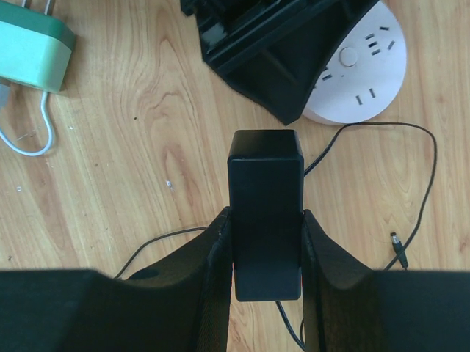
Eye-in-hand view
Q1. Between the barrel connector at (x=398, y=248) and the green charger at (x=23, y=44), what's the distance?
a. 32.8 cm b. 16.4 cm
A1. a

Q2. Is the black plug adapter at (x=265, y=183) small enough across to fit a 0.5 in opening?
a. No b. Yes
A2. a

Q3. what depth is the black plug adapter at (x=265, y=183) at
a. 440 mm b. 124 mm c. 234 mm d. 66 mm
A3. b

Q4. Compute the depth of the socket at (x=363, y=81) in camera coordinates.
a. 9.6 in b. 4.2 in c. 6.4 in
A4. a

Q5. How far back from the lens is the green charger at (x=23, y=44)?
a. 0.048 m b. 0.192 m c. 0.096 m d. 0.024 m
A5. b

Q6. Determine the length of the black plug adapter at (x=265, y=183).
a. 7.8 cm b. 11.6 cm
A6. a

